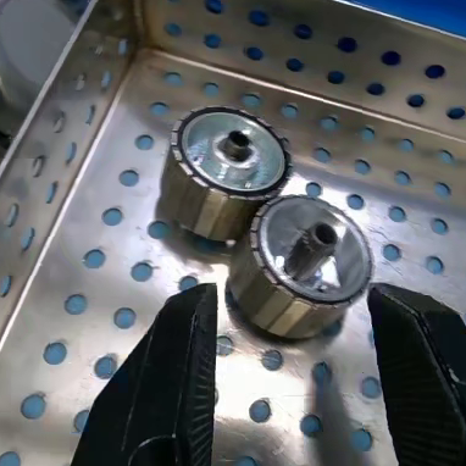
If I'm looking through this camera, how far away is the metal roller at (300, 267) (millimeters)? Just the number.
114

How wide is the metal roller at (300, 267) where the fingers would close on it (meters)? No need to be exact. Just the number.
0.03

